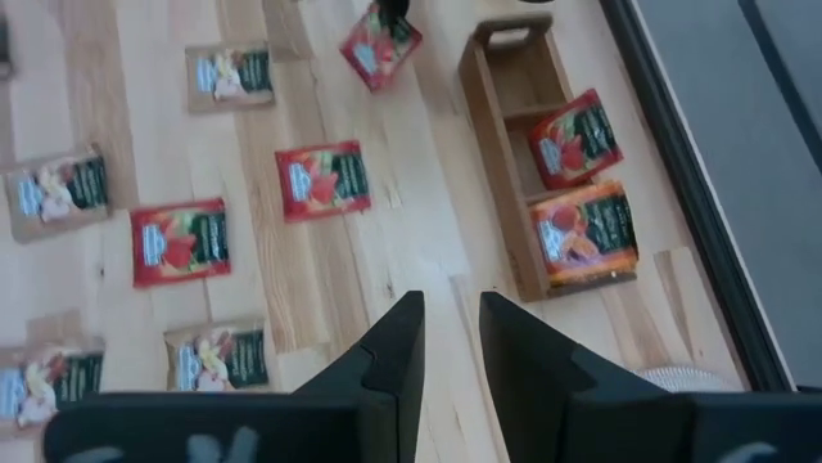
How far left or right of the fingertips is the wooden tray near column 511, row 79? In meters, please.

right 0.087m

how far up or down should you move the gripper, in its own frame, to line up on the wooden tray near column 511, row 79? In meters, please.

up 0.054m

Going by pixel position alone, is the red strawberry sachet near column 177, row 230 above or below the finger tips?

above

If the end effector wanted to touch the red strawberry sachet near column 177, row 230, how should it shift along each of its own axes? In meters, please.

left 0.206m, then down 0.062m, then forward 0.226m

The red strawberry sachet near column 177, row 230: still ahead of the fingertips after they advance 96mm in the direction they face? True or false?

true

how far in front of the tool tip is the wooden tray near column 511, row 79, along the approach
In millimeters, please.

348mm

